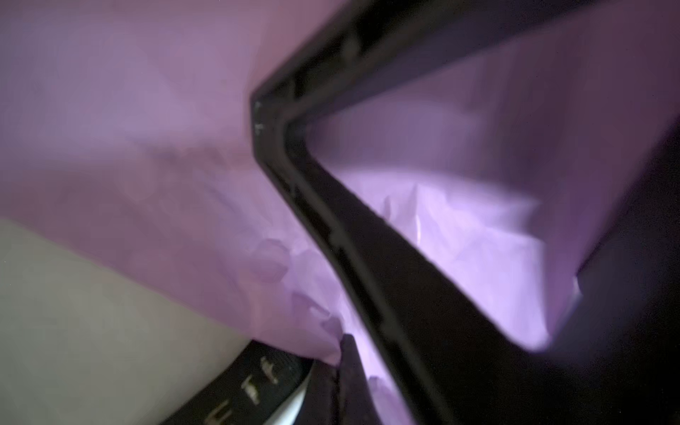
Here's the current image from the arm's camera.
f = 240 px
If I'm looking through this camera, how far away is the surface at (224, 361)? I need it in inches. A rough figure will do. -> approx. 3 inches
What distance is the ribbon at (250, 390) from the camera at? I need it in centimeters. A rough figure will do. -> approx. 8 centimeters
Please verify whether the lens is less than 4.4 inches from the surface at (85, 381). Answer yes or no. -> yes
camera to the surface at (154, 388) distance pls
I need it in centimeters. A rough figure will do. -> approx. 6 centimeters
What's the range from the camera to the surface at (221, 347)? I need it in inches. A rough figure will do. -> approx. 3 inches
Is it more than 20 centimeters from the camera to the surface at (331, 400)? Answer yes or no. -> no
